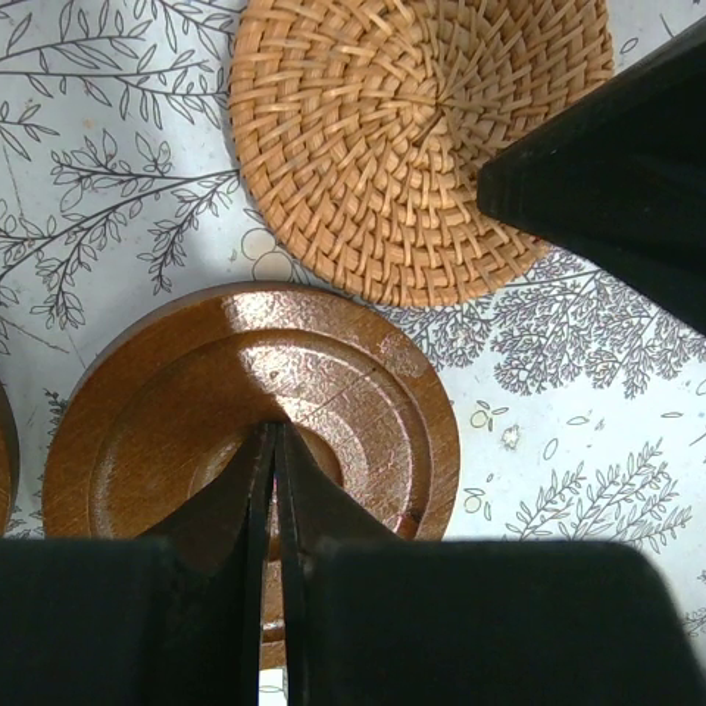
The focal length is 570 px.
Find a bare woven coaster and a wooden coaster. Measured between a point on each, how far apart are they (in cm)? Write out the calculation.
Bare woven coaster: at (372, 106), depth ≈ 13.2 cm
Wooden coaster: at (228, 359), depth ≈ 13.8 cm
Difference across the image ≈ 6.8 cm
Depth difference = 13.8 - 13.2 = 0.6 cm
Total distance = √(difference across the image² + depth difference²) = √(6.8² + 0.6²) = 6.8 cm
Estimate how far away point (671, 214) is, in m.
0.103
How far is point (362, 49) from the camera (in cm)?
12.9
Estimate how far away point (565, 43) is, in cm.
13.8
